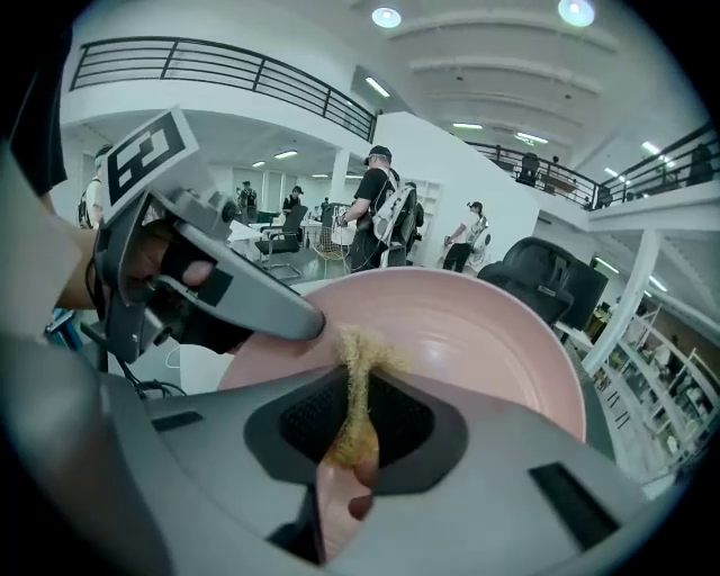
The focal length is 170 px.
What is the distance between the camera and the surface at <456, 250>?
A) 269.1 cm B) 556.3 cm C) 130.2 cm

A)

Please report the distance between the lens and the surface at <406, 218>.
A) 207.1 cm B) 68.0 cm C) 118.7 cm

C)

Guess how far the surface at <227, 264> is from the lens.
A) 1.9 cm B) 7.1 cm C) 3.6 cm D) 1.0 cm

B)

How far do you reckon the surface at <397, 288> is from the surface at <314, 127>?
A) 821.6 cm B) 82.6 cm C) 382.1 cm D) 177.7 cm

C)

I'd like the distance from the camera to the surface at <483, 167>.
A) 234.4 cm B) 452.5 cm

A)

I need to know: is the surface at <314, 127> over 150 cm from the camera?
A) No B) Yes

B)

